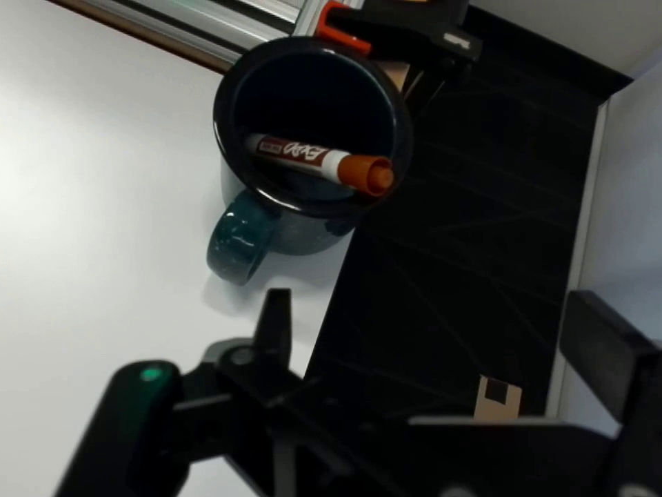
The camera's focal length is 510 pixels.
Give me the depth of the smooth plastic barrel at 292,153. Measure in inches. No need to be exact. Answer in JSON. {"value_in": 11}
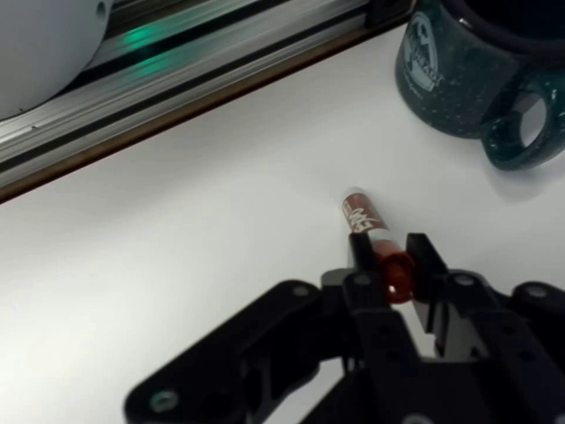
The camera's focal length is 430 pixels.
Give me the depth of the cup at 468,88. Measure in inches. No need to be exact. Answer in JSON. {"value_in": 9}
